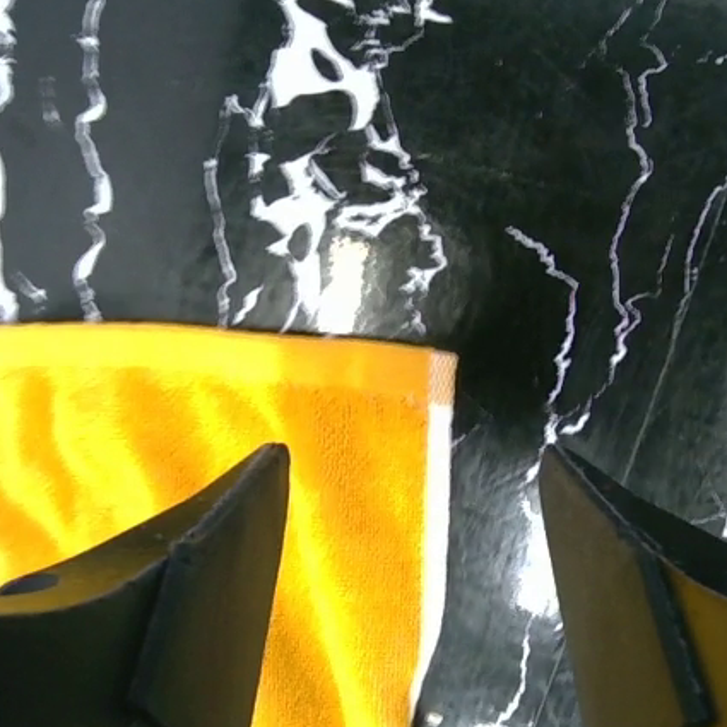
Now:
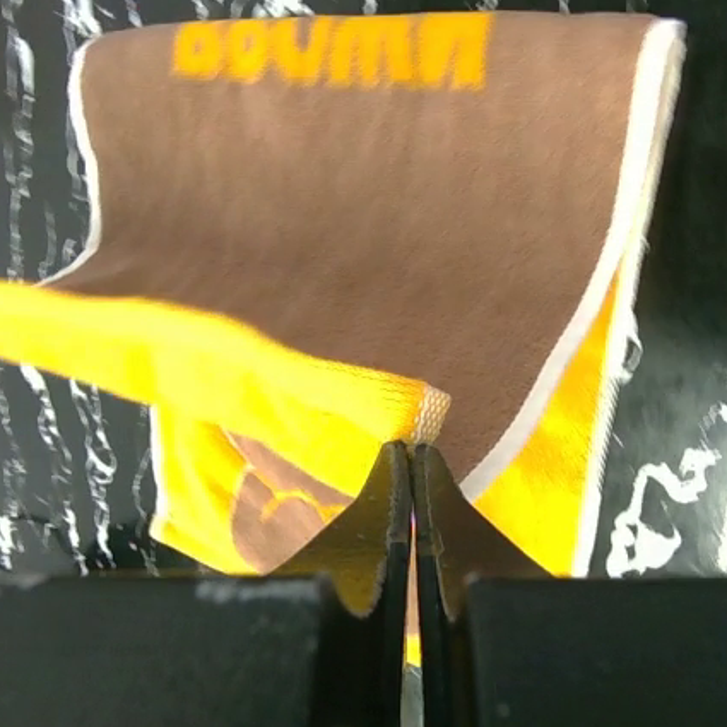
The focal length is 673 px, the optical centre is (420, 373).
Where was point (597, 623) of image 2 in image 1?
on the gripper
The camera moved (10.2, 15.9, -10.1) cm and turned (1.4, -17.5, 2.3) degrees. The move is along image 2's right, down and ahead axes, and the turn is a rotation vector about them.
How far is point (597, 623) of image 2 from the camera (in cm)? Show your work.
Same point in image 1: it moves with the camera, so can't triangulate
Estimated depth ≈ 3.3 cm
